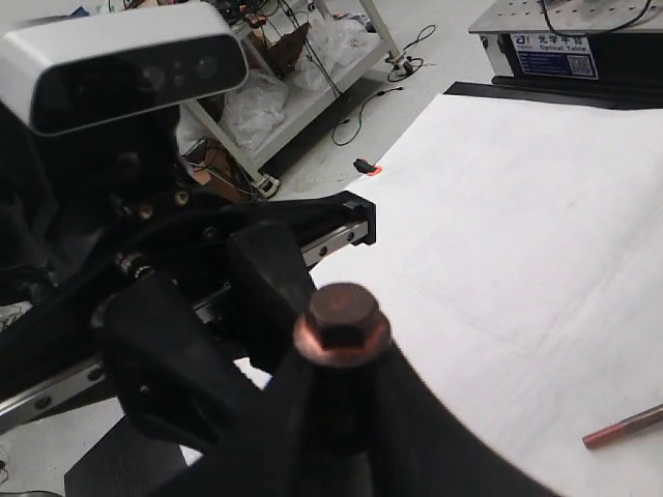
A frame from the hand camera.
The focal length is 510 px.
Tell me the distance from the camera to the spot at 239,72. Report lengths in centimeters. 16.4 cm
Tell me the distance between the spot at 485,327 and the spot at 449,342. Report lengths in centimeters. 3.5 cm
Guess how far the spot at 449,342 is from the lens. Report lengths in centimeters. 46.9 cm
